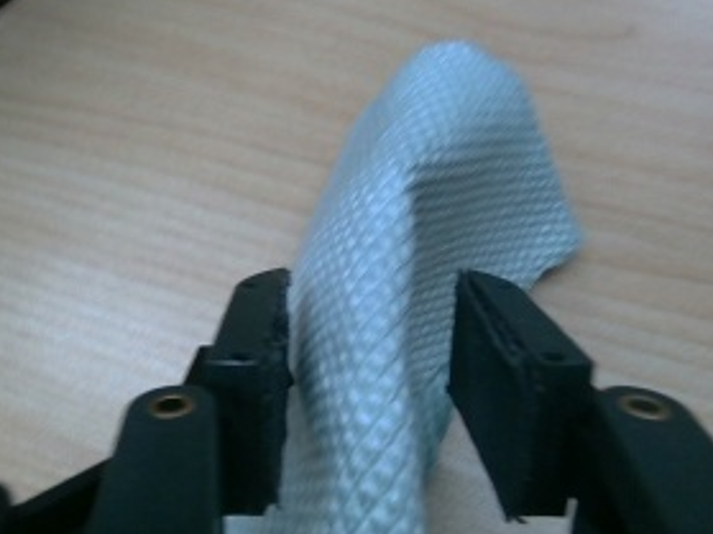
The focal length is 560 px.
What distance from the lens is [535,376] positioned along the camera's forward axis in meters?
0.071

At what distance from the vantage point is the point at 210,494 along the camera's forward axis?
53mm

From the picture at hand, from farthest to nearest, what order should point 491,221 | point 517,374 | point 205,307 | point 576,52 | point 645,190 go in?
point 576,52 > point 645,190 > point 205,307 > point 491,221 > point 517,374

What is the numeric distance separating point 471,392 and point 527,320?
0.015m

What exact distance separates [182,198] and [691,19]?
0.642 ft

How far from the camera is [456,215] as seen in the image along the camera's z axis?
114 mm

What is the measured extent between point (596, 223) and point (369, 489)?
0.123 metres

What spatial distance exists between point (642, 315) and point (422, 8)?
13.6 cm

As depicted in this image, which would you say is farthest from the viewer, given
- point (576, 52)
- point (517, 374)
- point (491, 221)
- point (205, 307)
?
point (576, 52)

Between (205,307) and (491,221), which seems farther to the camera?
(205,307)

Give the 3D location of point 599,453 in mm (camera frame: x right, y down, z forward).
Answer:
(28, 21, 65)

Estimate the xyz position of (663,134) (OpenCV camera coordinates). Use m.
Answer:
(0.098, -0.043, 0.185)

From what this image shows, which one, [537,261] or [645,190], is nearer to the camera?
[537,261]

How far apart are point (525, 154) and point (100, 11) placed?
174mm

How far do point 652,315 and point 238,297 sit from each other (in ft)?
0.384

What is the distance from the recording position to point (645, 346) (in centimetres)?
14.8

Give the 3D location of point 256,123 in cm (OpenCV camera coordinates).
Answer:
(-3.3, -4.7, 18.2)

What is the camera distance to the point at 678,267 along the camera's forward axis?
160mm

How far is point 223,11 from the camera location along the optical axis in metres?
0.210

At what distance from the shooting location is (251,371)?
0.231 ft

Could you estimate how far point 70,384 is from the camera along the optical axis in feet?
0.449

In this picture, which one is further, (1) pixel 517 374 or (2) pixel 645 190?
(2) pixel 645 190

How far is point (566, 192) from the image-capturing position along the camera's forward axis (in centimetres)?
17.2
